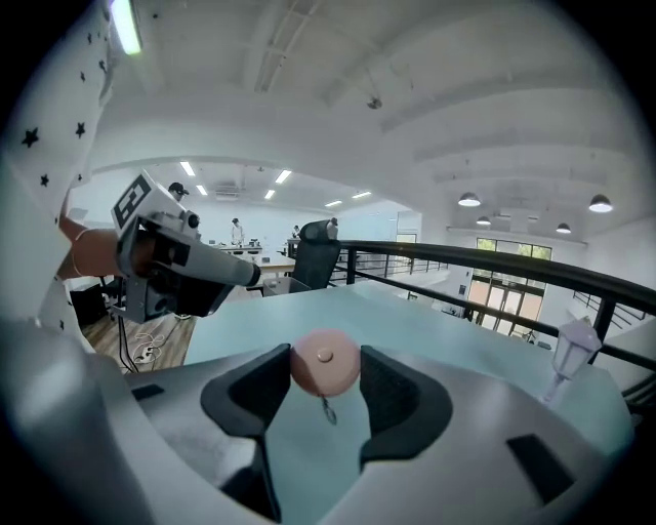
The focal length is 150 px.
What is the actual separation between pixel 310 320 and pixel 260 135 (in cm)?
251.9

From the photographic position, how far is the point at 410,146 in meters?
2.844

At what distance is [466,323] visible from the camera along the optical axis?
0.429m

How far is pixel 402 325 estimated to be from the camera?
1.471 ft

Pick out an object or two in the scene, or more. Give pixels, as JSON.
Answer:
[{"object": "tape measure", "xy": [325, 362]}]

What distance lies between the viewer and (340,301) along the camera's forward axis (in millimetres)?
633

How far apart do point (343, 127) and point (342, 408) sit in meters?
3.404

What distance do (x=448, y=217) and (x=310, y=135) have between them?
5.840m

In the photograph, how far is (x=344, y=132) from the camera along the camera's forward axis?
226.3 centimetres

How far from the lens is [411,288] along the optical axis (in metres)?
0.776

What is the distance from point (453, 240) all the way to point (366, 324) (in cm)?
694.7

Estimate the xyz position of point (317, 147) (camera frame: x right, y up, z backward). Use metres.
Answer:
(-0.183, 1.954, -2.148)

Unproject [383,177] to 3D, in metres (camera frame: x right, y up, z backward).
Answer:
(1.199, 1.935, -2.980)

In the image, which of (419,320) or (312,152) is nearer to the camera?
(419,320)

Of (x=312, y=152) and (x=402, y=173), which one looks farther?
(x=402, y=173)

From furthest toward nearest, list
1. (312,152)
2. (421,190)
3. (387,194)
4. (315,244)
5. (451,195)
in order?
(451,195), (421,190), (387,194), (312,152), (315,244)

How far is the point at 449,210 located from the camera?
495.0cm

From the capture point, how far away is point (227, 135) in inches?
57.81
